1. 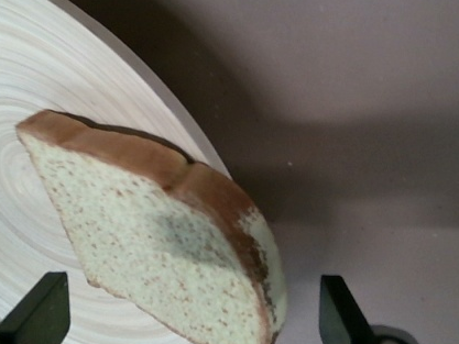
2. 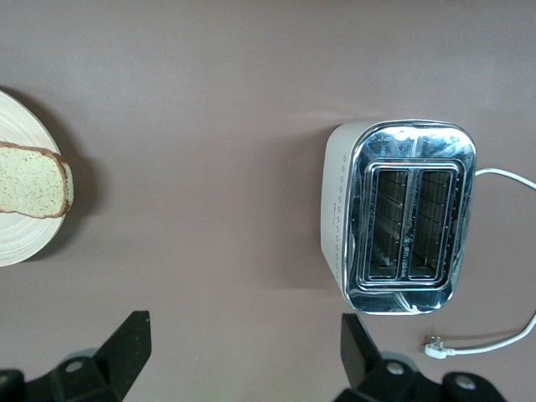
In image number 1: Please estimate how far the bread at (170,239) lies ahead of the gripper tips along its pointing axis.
0.9 centimetres
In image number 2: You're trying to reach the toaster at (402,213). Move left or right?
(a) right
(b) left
a
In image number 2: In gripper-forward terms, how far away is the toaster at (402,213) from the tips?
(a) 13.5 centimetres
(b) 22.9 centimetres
b
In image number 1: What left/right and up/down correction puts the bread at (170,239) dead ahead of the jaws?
left by 1.2 centimetres, up by 1.5 centimetres
